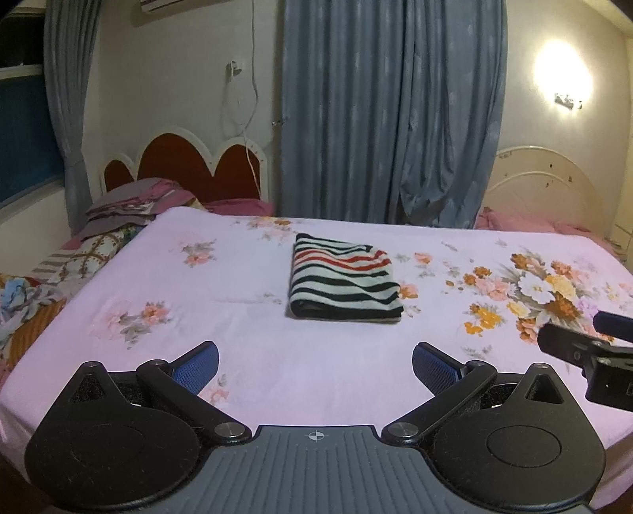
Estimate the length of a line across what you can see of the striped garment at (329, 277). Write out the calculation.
Actual span ≈ 20.9 cm
Edge pixels: (292, 275), (394, 281)
Apparent span = sqrt((394 - 292)^2 + (281 - 275)^2) = 102 px
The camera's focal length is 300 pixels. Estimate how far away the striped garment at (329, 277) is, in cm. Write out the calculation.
Distance from the camera = focal length * actual span / apparent span = 300 * 20.9 / 102 = 61.5 cm
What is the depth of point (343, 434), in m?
0.061
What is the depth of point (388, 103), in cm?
158.9
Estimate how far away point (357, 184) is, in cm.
184.0
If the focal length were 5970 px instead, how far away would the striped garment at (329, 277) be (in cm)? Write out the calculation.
Distance from the camera = focal length * actual span / apparent span = 5970 * 20.9 / 102 = 1223.3 cm
